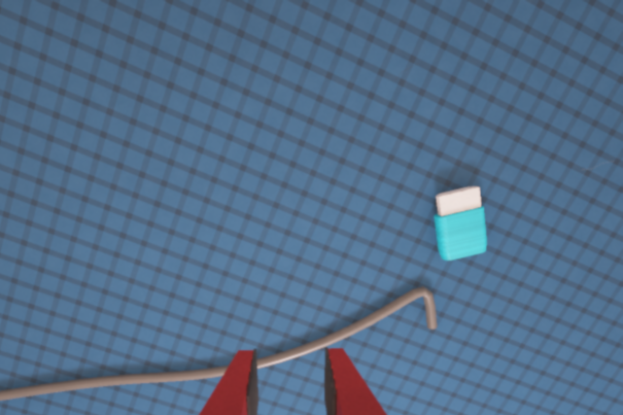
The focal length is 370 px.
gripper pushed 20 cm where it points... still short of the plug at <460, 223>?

No

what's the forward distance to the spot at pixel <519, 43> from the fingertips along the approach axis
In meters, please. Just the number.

0.132

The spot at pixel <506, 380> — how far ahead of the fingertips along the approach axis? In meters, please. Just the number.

0.135

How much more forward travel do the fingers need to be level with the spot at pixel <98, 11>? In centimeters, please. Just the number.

12.4

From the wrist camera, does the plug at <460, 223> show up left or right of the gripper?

right

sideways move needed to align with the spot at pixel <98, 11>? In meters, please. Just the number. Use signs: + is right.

-0.097

